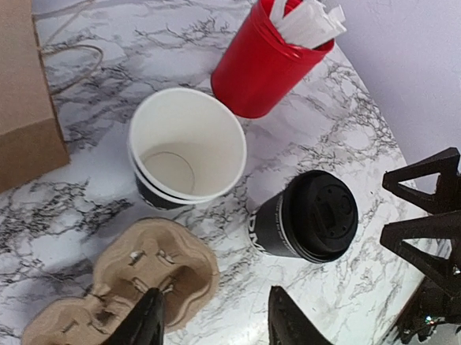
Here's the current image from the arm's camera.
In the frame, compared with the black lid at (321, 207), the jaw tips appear lower.
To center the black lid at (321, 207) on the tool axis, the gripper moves 3.7 inches to the right and 1.7 inches down.
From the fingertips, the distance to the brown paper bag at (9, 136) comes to 7.2 inches.
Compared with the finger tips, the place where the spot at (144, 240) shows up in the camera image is higher.
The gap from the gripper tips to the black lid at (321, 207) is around 6.3 inches.
